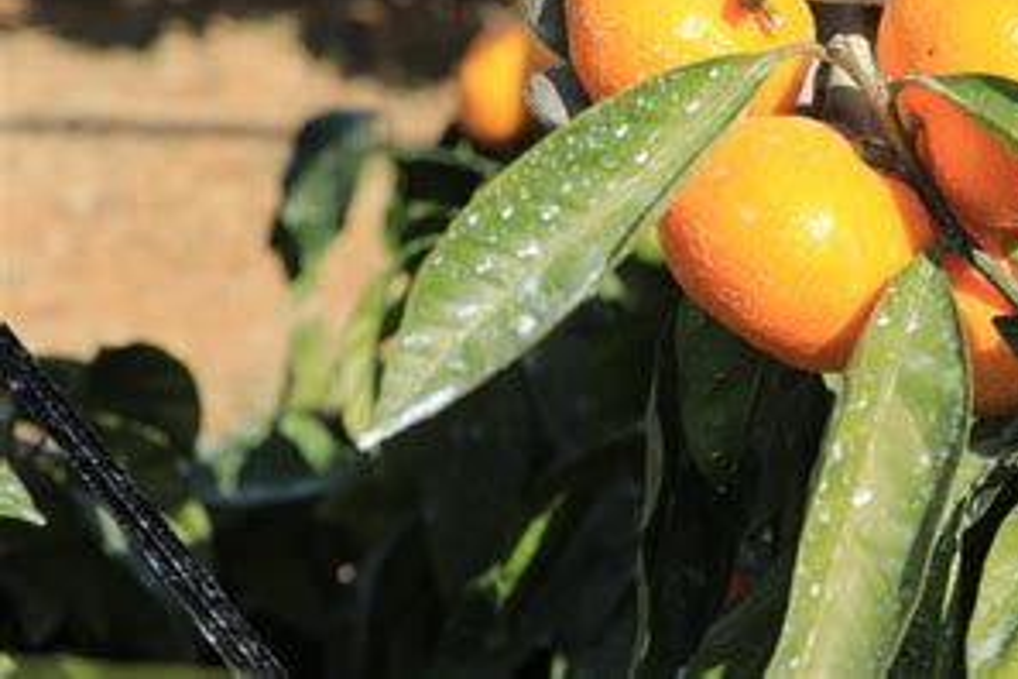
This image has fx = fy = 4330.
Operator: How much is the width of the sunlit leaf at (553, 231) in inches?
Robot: 1.4in
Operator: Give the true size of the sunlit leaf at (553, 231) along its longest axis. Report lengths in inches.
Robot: 5.6in
